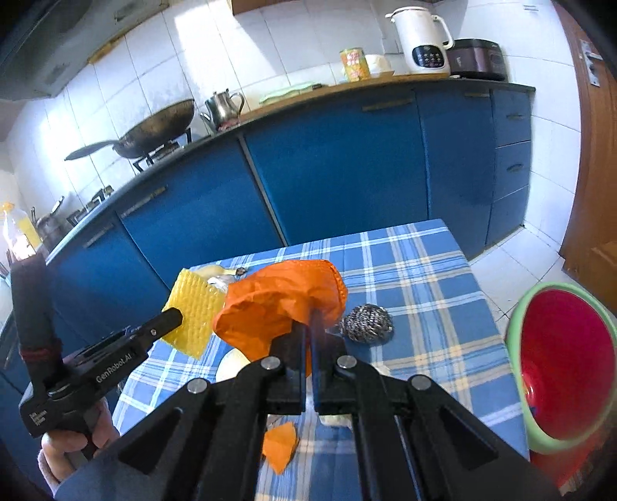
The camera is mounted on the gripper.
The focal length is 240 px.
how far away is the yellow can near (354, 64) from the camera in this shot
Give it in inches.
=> 20.2
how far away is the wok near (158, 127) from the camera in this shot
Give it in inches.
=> 20.4
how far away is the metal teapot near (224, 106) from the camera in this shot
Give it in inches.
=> 28.3
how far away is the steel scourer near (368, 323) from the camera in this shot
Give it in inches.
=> 9.0
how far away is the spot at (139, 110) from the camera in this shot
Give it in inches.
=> 27.1
